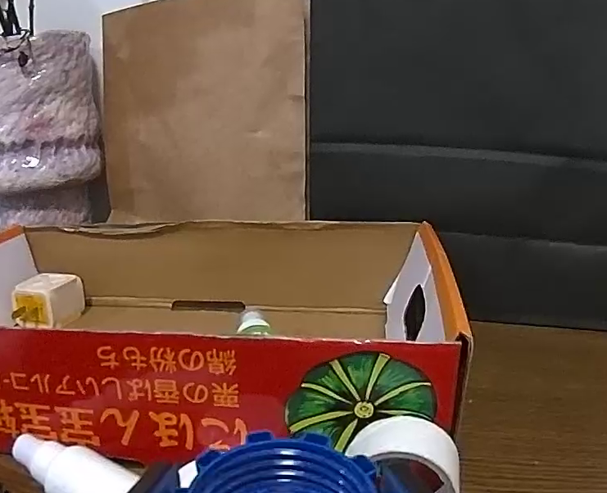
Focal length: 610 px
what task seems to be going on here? putting small items in or taking them out of a box
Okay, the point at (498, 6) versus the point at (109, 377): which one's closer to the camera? The nearer one is the point at (109, 377).
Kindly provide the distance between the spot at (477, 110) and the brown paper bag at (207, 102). About 0.227 meters.
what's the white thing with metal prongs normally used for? plugging into a power outlet
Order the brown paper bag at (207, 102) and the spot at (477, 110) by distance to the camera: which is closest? The spot at (477, 110) is nearer the lens.
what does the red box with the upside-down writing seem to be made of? cardboard
